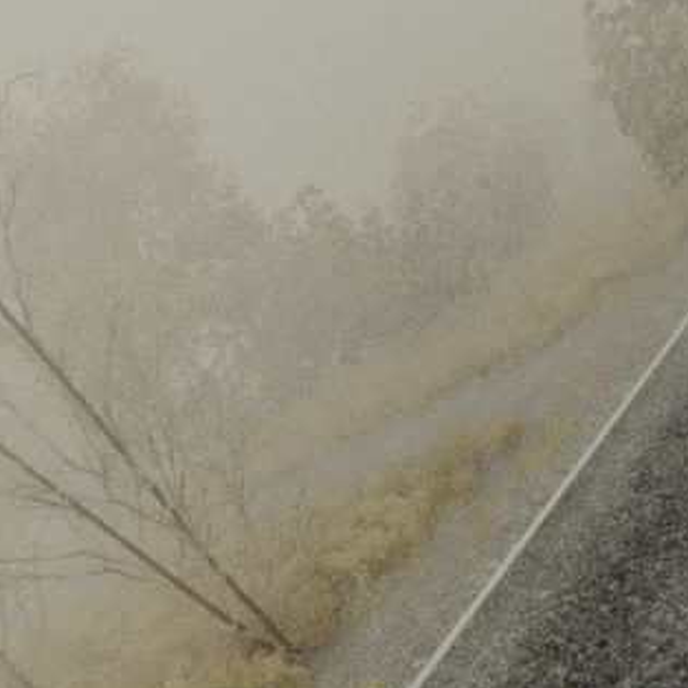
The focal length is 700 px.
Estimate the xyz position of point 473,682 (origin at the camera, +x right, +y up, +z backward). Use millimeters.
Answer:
(1096, -2884, -5514)

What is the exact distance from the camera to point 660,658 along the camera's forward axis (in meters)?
4.36

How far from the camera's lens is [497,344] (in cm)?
1634

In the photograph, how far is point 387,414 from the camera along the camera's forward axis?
18112 millimetres

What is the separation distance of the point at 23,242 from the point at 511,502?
18540 mm

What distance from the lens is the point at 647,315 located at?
40.7ft

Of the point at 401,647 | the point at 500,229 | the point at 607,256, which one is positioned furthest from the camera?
the point at 500,229

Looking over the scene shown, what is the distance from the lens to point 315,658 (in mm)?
8168

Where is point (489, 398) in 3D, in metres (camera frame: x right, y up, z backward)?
(3.05, -1.17, -14.33)

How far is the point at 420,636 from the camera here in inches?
280

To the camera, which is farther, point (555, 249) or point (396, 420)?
point (555, 249)

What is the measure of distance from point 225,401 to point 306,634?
1444cm

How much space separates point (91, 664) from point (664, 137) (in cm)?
1743

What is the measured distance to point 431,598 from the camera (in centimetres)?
773

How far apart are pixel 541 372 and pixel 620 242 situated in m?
7.28

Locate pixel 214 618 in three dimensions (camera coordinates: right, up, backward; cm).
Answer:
(-211, -458, -1149)

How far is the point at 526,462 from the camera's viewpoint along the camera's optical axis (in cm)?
932

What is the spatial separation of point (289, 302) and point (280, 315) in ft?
2.35

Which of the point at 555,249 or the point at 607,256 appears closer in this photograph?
the point at 607,256

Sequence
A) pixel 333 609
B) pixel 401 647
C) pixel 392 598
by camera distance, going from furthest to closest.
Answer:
1. pixel 333 609
2. pixel 392 598
3. pixel 401 647

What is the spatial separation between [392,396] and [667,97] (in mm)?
10304

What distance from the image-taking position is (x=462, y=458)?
1088 centimetres

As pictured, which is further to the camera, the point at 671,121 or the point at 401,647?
the point at 671,121
